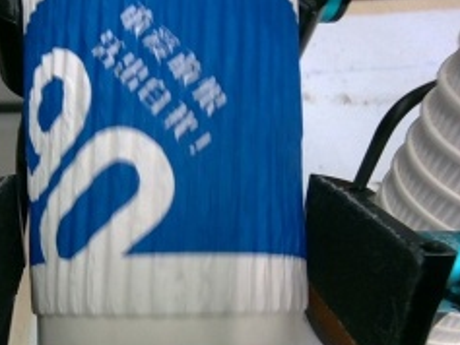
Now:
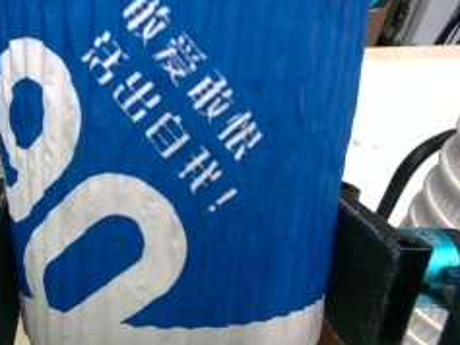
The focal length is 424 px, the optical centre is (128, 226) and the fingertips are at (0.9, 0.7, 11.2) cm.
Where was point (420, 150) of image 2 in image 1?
[402, 103]
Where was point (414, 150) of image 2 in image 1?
[396, 103]
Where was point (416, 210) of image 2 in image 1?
[398, 163]
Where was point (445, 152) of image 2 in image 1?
[426, 103]
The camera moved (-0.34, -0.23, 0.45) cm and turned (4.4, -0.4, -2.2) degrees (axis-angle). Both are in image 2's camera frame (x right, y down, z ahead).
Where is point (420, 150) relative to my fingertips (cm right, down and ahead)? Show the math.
Same point in image 1: (402, 103)
Lens distortion: small
With the camera's turn undone = (402, 103) rotated by (-4.4, 0.4, 2.2) degrees = (405, 148)
Parallax in x = 405 - 420 = -15 px
Pixels from centre = 405 - 128 = 277 px
Depth = (focal length * move right - pixels from centre * move ahead) / parallax = (424 * (-0.34) - 277 * 0.45) / (-15) = (-144.16 - 124.65) / (-15) = -268.81 / (-15) = 17.9 cm
Right of the camera: about 12.5 cm
Down from the camera: about -3.3 cm
Offset = (right, down, depth) - fingertips = (12.5, -3.3, 17.9) - (0.9, 0.7, 11.2) = (11.6, -4.0, 6.7) cm
Between the fingers? no
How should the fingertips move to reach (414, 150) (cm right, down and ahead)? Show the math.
Same point in image 1: (396, 103)
Lens distortion: small
With the camera's turn undone = (396, 103) rotated by (-4.4, 0.4, 2.2) degrees = (399, 147)
Parallax in x = 399 - 414 = -15 px
Pixels from centre = 399 - 128 = 271 px
Depth = (focal length * move right - pixels from centre * move ahead) / parallax = (424 * (-0.34) - 271 * 0.45) / (-15) = (-144.16 - 121.95) / (-15) = -266.11 / (-15) = 17.7 cm
Right of the camera: about 12.1 cm
Down from the camera: about -3.2 cm
Offset = (right, down, depth) - fingertips = (12.1, -3.2, 17.7) - (0.9, 0.7, 11.2) = (11.2, -3.9, 6.5) cm
Between the fingers? no
